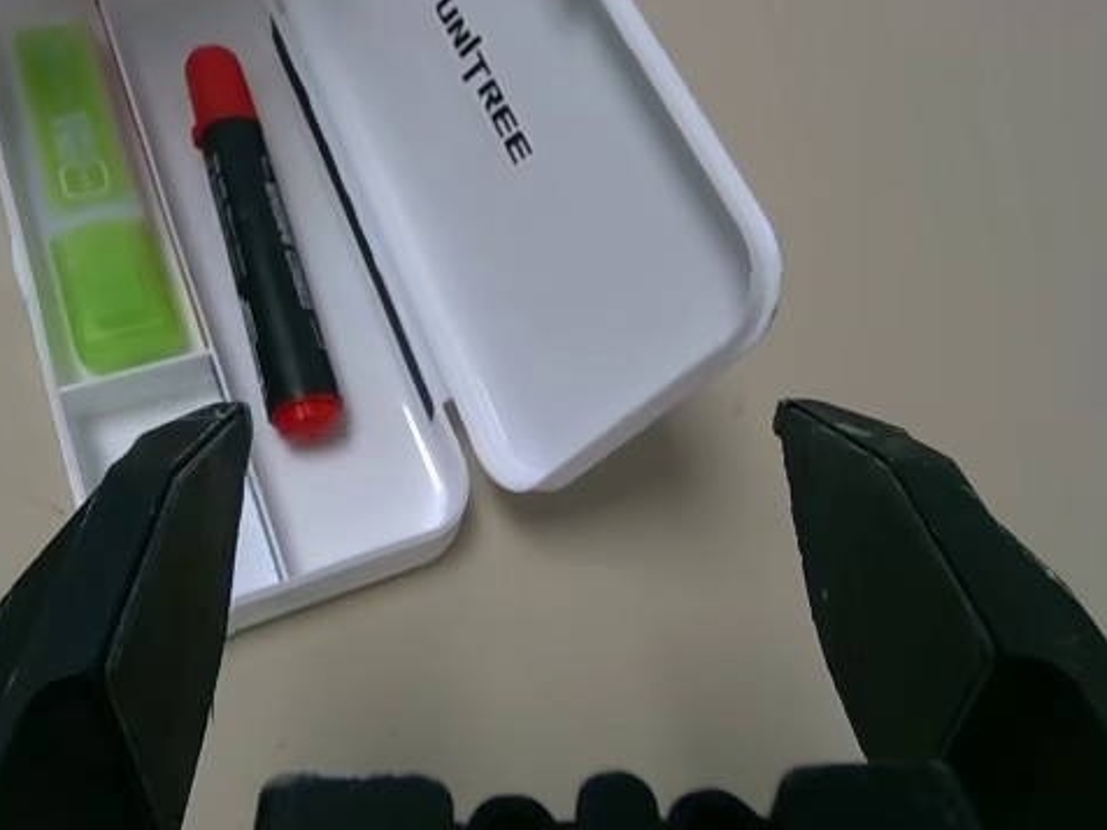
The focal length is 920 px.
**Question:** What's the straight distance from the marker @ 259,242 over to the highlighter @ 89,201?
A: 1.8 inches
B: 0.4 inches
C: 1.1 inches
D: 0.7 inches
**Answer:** A

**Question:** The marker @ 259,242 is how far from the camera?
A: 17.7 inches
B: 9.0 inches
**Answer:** B

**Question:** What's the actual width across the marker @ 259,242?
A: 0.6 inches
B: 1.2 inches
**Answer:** A

